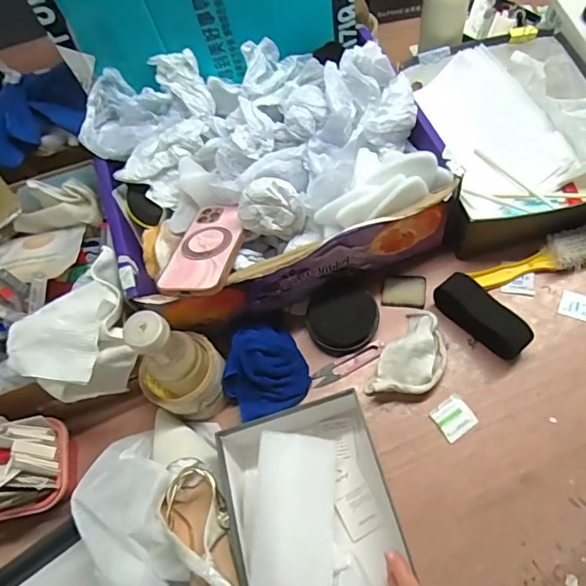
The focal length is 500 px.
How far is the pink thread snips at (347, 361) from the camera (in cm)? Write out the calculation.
Edges: (312, 382), (384, 346)
Real size ≈ 10.4 cm
Apparent size = √((384 - 312)² + (382 - 346)²) = 80 px
Distance = focal length · real size / apparent size = 500 · 10.4 / 80 = 65.0 cm
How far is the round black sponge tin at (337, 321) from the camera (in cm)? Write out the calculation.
Edges: (305, 320), (379, 320)
Real size ≈ 9.6 cm
Apparent size = 379 - 305 = 74 px
Distance = focal length · real size / apparent size = 500 · 9.6 / 74 = 64.9 cm
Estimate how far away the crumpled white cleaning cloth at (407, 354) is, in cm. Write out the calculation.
Edges: (429, 310), (391, 393)
Real size ≈ 11.3 cm
Apparent size = √((429 - 391)² + (393 - 310)²) = 91 px
Distance = focal length · real size / apparent size = 500 · 11.3 / 91 = 62.1 cm
